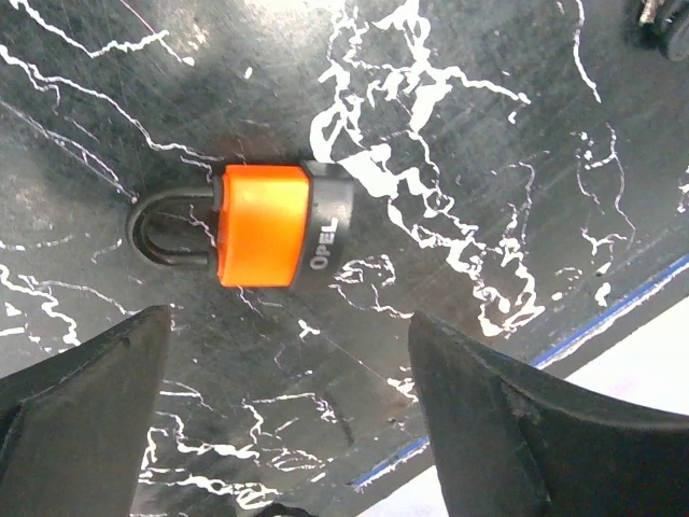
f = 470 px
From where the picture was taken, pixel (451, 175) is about 7.8 inches away.
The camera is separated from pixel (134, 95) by 5.0 inches.
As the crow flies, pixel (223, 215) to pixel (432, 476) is 14.7 inches.
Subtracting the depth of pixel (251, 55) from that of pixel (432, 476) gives 11.7 inches.
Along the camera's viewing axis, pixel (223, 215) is 5.8 inches out.
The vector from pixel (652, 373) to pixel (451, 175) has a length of 16.3 inches.
